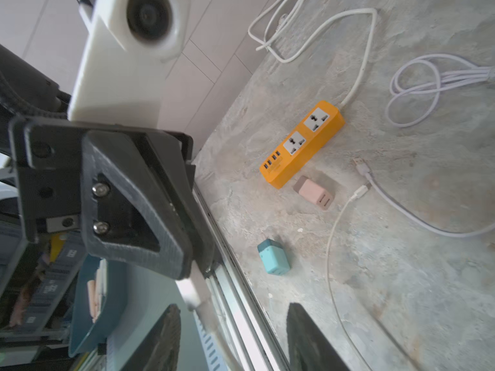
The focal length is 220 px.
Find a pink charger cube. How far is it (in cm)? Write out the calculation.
Position in the image: (313, 192)
Edge pixels: (296, 182), (330, 203)
Size in pixels = √((330 − 296)² + (203 − 182)²) = 40 px
Actual size ≈ 6.0 cm
Depth = focal length × actual size / size in pixels = 220 × 6.0 / 40 = 33.0 cm
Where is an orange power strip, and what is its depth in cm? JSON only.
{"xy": [302, 144], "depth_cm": 37.7}
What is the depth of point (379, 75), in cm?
35.3
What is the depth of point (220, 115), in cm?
73.5
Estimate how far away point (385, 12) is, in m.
0.385
